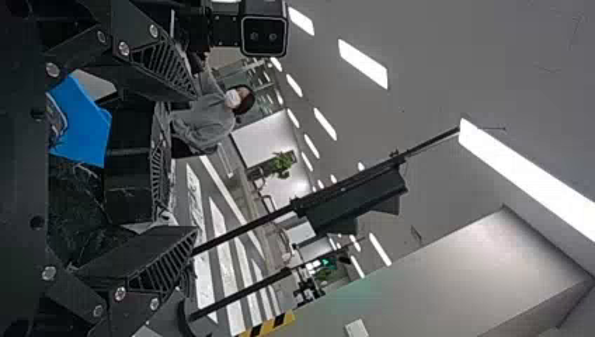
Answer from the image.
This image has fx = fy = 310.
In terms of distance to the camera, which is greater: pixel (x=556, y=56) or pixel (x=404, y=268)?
pixel (x=404, y=268)
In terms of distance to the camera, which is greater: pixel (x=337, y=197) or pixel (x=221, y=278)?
pixel (x=221, y=278)
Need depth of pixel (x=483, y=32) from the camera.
6.8 feet
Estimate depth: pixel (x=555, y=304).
6.7 feet
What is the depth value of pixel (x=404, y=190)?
6.8 feet
